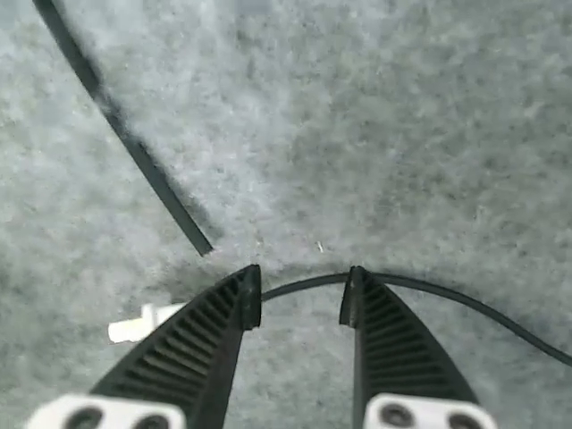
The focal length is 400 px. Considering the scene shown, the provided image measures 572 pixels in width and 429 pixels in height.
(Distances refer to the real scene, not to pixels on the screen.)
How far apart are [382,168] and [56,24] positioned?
11.9 cm

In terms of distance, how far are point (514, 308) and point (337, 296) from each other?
65mm

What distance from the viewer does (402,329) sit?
0.099m

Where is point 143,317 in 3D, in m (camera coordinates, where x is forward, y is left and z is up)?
(0.166, 0.056, -0.044)

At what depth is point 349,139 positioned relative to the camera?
0.138 m

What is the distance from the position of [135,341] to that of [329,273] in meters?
0.087

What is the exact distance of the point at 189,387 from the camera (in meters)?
0.082

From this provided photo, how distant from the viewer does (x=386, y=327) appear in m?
0.099

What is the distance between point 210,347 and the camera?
94mm

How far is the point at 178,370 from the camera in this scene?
8.6 cm

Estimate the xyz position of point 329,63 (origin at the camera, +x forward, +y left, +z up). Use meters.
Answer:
(0.131, -0.015, 0.047)

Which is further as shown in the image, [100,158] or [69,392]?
[69,392]

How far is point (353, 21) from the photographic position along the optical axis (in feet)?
0.417

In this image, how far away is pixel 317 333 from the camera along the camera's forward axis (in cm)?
16.2

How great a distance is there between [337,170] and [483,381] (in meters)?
0.103

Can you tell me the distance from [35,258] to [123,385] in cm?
10.8

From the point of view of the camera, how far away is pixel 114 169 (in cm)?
14.9

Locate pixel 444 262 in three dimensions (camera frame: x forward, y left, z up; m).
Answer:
(0.148, -0.059, -0.019)

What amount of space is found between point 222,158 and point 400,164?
6.2cm

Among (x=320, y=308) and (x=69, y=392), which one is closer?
(x=320, y=308)
